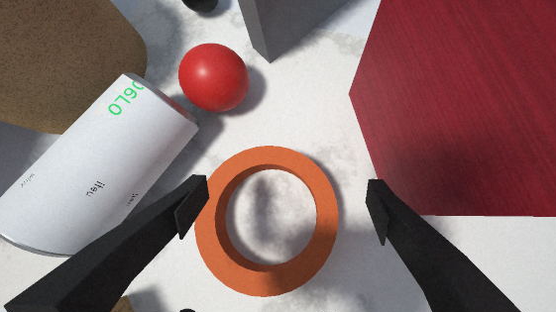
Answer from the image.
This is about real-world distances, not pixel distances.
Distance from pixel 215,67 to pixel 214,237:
0.124 metres
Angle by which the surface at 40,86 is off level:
88 degrees
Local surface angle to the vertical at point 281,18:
0 degrees
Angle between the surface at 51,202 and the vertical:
67 degrees
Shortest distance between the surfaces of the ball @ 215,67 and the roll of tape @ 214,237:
0.040 metres
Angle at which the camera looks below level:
75 degrees
